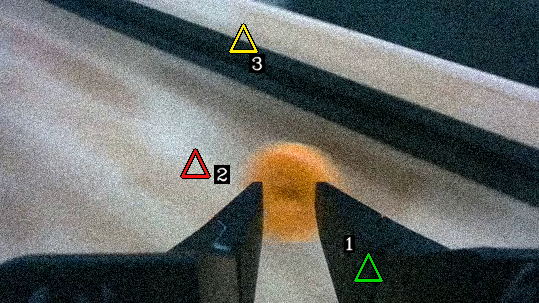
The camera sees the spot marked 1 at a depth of 7 cm.
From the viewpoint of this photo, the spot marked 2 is 18 cm away.
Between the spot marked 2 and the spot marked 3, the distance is 9 cm.
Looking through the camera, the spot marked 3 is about 16 cm away.
